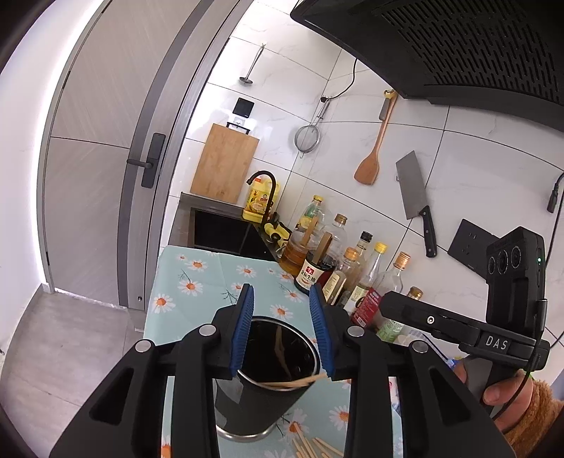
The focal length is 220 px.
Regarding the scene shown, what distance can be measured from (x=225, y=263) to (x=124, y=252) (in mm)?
856

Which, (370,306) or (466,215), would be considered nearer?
(466,215)

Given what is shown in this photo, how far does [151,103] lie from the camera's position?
2.555ft

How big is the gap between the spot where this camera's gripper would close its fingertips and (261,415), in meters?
0.165

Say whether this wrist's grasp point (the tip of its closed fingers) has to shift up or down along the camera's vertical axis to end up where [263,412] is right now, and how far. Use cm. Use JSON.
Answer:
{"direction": "down", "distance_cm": 14.8}

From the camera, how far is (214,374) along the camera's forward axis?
0.068m

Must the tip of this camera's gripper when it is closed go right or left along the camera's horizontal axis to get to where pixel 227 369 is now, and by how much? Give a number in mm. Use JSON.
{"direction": "left", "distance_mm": 20}

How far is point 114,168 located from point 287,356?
1.176 m

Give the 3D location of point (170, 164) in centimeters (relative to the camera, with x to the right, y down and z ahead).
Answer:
(-57.0, -36.0, 94.9)

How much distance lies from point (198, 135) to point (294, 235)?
0.697 meters

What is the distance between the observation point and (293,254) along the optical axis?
736 mm

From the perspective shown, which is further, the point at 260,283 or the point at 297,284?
the point at 297,284

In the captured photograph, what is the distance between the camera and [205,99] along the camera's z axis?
0.864 meters

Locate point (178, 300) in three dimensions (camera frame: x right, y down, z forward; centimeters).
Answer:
(-22.9, 14.2, 42.3)

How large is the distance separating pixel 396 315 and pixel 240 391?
0.498 feet

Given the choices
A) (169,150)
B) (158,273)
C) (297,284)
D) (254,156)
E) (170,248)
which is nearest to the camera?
(158,273)

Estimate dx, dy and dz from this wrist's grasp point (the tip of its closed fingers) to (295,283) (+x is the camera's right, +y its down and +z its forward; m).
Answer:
(0.040, 0.115, 0.553)

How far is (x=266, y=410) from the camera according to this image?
0.168 meters

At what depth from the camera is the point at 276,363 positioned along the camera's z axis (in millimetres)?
247

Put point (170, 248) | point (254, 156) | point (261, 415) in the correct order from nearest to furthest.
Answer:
point (261, 415) < point (170, 248) < point (254, 156)

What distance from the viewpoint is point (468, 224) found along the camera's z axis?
0.355m

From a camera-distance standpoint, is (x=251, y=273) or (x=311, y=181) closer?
(x=251, y=273)

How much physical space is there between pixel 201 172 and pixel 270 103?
50.5 centimetres

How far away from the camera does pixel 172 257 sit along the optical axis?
0.560 metres

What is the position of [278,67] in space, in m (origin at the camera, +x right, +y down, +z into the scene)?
(-0.026, -0.888, 0.897)

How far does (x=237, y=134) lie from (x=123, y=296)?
1264mm

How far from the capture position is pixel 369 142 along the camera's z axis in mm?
687
